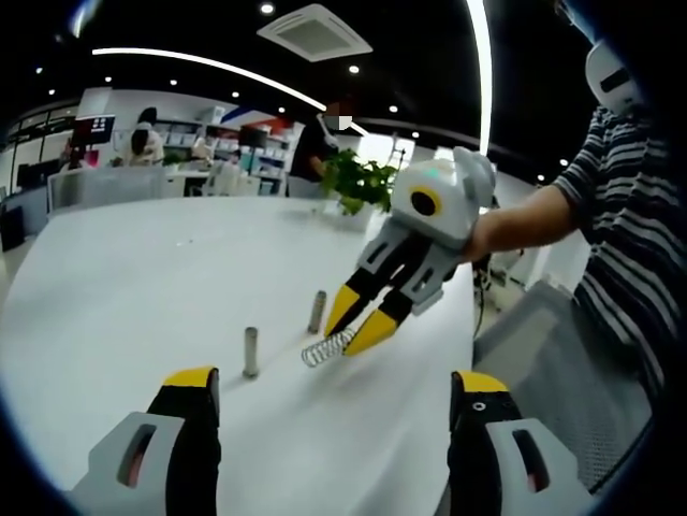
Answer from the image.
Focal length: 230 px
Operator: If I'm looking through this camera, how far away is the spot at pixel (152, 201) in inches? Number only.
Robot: 28.2
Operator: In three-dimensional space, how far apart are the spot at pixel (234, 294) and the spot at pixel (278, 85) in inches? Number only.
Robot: 196.3
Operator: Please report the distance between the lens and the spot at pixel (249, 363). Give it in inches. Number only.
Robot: 7.2
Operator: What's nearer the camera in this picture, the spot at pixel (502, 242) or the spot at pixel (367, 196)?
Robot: spot at pixel (502, 242)
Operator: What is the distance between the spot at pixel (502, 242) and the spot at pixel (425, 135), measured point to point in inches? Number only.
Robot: 206.8
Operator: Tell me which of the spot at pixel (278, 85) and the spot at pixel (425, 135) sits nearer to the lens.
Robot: spot at pixel (278, 85)
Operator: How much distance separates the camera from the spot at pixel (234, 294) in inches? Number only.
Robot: 12.4
